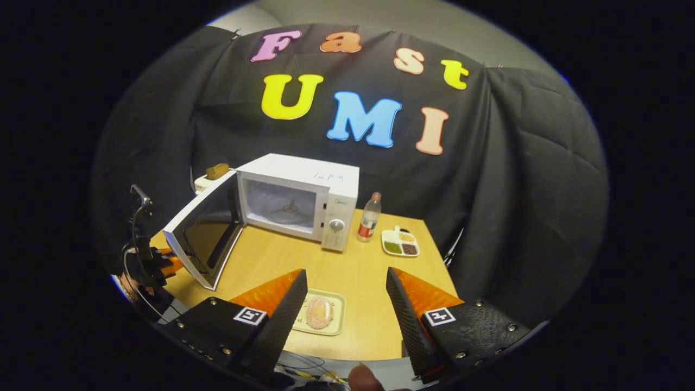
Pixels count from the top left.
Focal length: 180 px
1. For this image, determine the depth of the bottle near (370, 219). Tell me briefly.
The bottle near (370, 219) has a depth from the camera of 0.607 m.
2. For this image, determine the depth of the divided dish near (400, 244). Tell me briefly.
The divided dish near (400, 244) has a depth from the camera of 0.650 m.
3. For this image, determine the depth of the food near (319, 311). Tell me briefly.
The food near (319, 311) has a depth from the camera of 0.332 m.
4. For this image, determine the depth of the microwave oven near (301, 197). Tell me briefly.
The microwave oven near (301, 197) has a depth from the camera of 0.729 m.
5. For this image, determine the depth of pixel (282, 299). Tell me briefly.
Pixel (282, 299) has a depth from the camera of 0.089 m.
